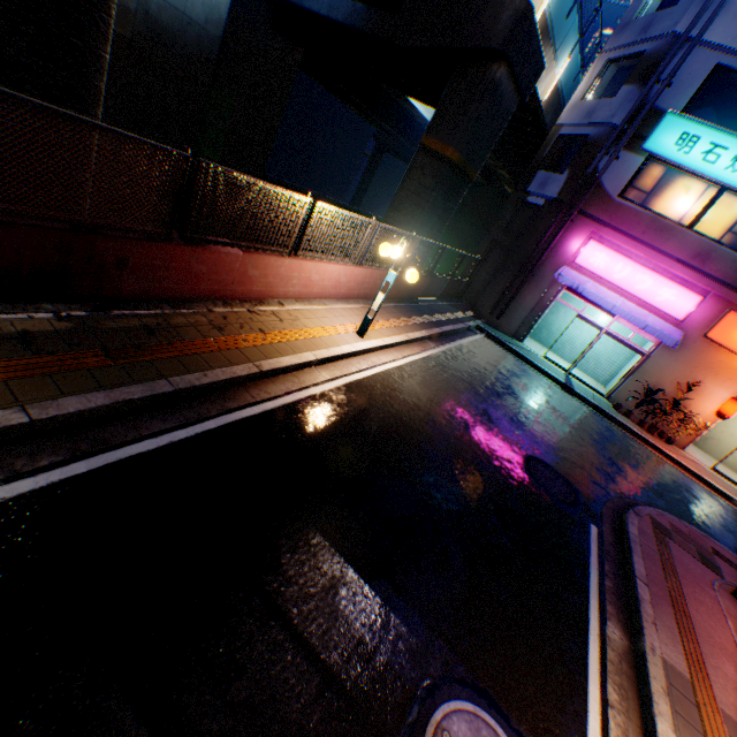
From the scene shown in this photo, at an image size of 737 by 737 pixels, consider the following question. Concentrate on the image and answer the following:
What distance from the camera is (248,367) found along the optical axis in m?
5.60

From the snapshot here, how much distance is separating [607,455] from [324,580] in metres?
10.3

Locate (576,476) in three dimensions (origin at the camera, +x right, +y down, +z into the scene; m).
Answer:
(4.84, 2.51, 8.58)

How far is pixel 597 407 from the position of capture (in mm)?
14453

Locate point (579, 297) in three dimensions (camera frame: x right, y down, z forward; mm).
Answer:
(9175, -3075, 16000)

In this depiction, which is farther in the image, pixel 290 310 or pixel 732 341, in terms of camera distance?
pixel 732 341

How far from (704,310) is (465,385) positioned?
11031 millimetres

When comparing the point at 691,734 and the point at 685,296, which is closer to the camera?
the point at 691,734

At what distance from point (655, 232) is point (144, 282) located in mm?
17072

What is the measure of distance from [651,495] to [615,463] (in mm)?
1101

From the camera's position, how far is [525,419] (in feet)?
32.9

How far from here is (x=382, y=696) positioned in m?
3.09

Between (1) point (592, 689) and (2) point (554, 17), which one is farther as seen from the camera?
(2) point (554, 17)

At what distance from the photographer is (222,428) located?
4.66m

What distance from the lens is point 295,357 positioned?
6512 millimetres

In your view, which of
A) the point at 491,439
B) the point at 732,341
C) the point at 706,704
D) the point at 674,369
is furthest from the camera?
the point at 674,369

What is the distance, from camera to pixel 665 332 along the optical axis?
46.3 ft

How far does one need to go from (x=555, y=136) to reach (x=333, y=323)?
15832 millimetres

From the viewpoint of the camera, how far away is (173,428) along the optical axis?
4297 millimetres

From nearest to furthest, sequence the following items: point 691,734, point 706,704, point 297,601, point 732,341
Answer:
1. point 297,601
2. point 691,734
3. point 706,704
4. point 732,341

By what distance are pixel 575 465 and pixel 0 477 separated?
10.2m

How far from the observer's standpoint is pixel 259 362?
587cm

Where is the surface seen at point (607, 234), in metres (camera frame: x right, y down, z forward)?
(9.59, -5.39, 14.80)
